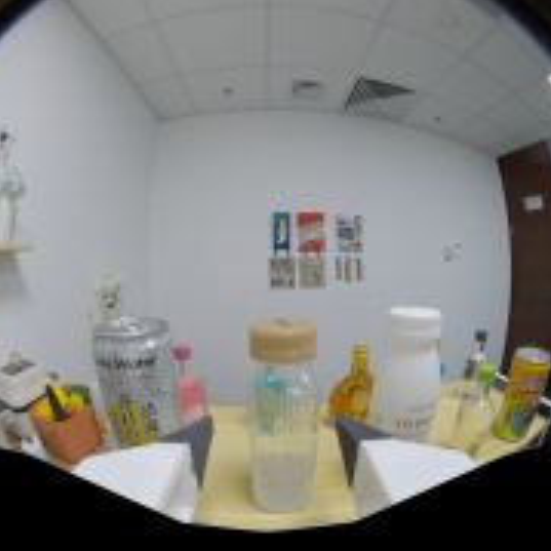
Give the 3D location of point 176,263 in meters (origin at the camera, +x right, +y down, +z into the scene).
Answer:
(-0.743, -0.100, 1.943)

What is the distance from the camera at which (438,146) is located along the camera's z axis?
202.4 cm

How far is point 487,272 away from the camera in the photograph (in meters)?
2.070

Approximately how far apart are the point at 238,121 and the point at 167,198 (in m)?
0.859

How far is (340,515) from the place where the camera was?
0.427 feet

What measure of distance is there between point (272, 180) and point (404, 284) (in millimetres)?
1338

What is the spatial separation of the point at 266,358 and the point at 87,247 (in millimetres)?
1379

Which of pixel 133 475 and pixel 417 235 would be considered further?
pixel 417 235

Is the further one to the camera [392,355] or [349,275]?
[349,275]

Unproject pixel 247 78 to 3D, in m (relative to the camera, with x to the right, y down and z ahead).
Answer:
(-0.183, -1.410, 1.518)

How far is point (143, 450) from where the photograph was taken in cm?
7.6

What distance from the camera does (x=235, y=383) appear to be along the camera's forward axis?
198.5 centimetres

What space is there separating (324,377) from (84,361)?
5.612 ft

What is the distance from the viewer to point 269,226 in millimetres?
1968

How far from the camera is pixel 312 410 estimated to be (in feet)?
0.453

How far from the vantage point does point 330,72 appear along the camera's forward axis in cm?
143.2
